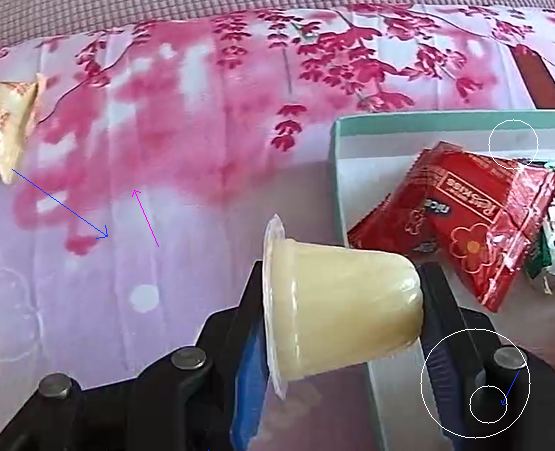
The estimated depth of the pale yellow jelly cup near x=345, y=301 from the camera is 9.7 centimetres.
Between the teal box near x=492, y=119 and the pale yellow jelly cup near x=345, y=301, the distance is 17.5 centimetres.
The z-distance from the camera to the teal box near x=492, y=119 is 21.9 centimetres.
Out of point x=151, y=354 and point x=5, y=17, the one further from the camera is point x=5, y=17.
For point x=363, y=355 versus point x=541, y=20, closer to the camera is point x=363, y=355.
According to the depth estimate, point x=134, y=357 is 18.5 centimetres from the camera.
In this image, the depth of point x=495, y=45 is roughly 27.9 centimetres.
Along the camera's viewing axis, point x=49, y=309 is 19.4 centimetres out.
